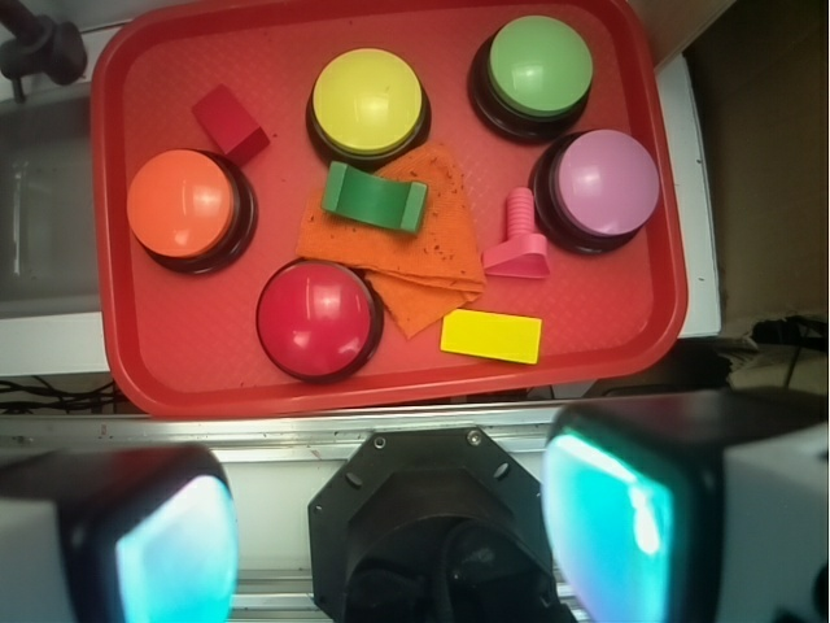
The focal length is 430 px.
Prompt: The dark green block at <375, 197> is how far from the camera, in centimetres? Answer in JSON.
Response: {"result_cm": 28}

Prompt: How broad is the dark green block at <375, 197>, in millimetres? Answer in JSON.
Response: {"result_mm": 32}

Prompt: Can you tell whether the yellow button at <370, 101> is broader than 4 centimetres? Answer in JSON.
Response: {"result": true}

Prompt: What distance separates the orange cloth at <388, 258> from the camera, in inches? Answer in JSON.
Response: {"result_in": 11}

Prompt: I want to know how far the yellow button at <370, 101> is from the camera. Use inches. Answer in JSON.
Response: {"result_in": 11}

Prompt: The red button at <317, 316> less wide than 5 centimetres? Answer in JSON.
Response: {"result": false}

